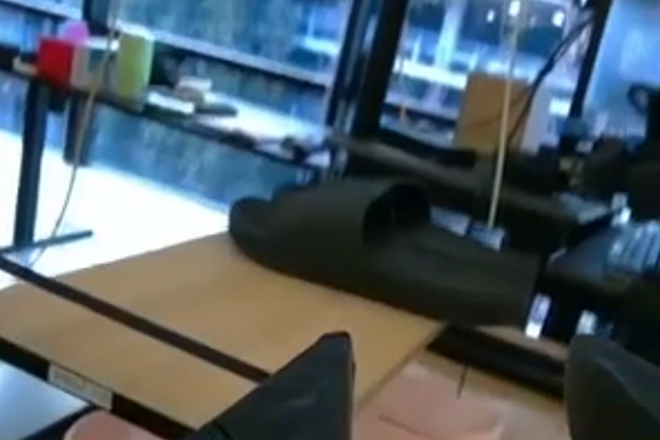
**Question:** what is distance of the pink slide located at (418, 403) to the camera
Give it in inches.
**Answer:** 25.7 in

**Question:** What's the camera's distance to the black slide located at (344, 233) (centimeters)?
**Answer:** 50.8 cm

